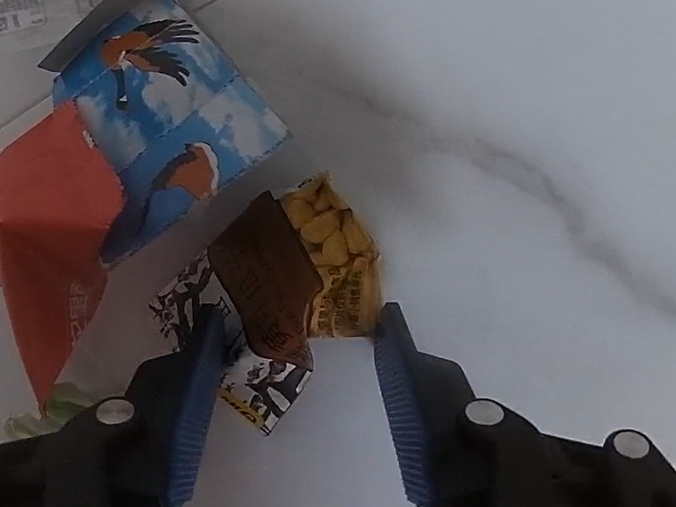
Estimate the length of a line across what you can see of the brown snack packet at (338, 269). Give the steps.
Real size ≈ 4.2 cm
Edges: (318, 175), (353, 336)
Size in pixels = sqrt((353 - 318)^2 + (336 - 175)^2) = 165 px
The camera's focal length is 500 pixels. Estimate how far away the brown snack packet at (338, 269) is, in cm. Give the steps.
Depth = focal length * real size / size in pixels = 500 * 4.2 / 165 = 12.7 cm
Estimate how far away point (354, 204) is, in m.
0.137
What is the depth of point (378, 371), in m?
0.115
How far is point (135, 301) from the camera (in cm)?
14.4
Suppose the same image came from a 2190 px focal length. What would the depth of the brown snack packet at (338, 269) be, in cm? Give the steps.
Depth = focal length * real size / size in pixels = 2190 * 4.2 / 165 = 55.7 cm
